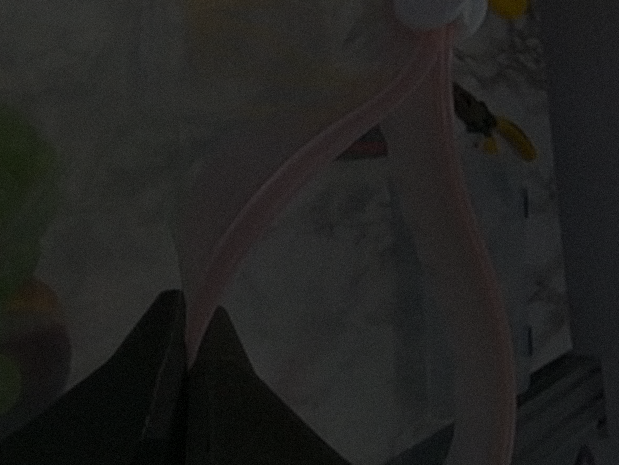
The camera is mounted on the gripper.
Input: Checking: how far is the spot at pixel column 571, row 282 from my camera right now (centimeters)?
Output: 91.5cm
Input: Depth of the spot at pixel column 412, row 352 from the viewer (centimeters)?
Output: 67.7cm
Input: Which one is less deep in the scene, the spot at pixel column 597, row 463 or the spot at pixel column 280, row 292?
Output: The spot at pixel column 280, row 292
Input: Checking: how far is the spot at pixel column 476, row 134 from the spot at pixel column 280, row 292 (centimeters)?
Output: 27.4cm
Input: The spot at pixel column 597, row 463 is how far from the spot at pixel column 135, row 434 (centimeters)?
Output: 93.4cm
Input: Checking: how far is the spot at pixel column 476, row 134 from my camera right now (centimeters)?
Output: 74.0cm
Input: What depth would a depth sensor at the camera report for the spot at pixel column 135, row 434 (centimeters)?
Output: 8.4cm
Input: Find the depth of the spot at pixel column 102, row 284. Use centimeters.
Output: 44.3cm
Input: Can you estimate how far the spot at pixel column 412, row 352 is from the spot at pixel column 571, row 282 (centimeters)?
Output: 31.1cm
